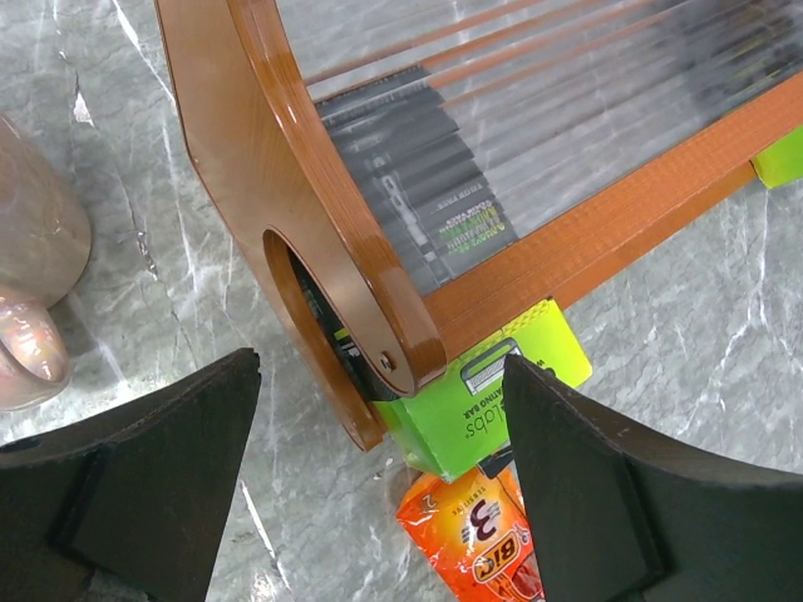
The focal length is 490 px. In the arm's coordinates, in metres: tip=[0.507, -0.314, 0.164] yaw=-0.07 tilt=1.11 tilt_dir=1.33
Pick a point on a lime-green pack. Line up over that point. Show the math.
Lime-green pack: at (447, 427)
Going straight down, the gripper lands at: (380, 362)
Gap right in the image ≈ 0.052 m
Gap up in the image ≈ -0.021 m
Image right, in the arm's axes = (cos(yaw), sin(yaw)) = (cos(-0.07), sin(-0.07)) = (0.998, -0.070)
Image up, in the arm's axes = (-sin(yaw), cos(yaw)) = (0.070, 0.998)
Move = gap right × image right + gap up × image up = 0.052 × (0.998, -0.070) + (-0.021) × (0.070, 0.998) = (0.050, -0.025) m
Target = tip + move = (0.507, -0.314) + (0.050, -0.025) = (0.557, -0.339) m
Length of the move = √(0.050² + (-0.025)²) = 0.056 m
Already lined up (within 0.02 m)? 0.056 ≥ 0.02, so no
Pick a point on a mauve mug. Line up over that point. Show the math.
Mauve mug: at (45, 238)
Going straight down, the gripper lands at: (380, 362)
Gap right in the image ≈ -0.119 m
Gap up in the image ≈ 0.053 m
Image right, in the arm's axes = (cos(yaw), sin(yaw)) = (cos(-0.07), sin(-0.07)) = (0.998, -0.070)
Image up, in the arm's axes = (-sin(yaw), cos(yaw)) = (0.070, 0.998)
Move = gap right × image right + gap up × image up = -0.119 × (0.998, -0.070) + 0.053 × (0.070, 0.998) = (-0.115, 0.061) m
Target = tip + move = (0.507, -0.314) + (-0.115, 0.061) = (0.392, -0.253) m
Length of the move = √((-0.115)² + 0.061²) = 0.130 m
Already lined up (within 0.02 m)? 0.130 ≥ 0.02, so no
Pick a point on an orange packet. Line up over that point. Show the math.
Orange packet: at (467, 523)
Going straight down, the gripper lands at: (380, 362)
Gap right in the image ≈ 0.091 m
Gap up in the image ≈ -0.079 m
Image right, in the arm's axes = (cos(yaw), sin(yaw)) = (cos(-0.07), sin(-0.07)) = (0.998, -0.070)
Image up, in the arm's axes = (-sin(yaw), cos(yaw)) = (0.070, 0.998)
Move = gap right × image right + gap up × image up = 0.091 × (0.998, -0.070) + (-0.079) × (0.070, 0.998) = (0.085, -0.085) m
Target = tip + move = (0.507, -0.314) + (0.085, -0.085) = (0.592, -0.399) m
Length of the move = √(0.085² + (-0.085)²) = 0.120 m
Already lined up (within 0.02 m)? 0.120 ≥ 0.02, so no
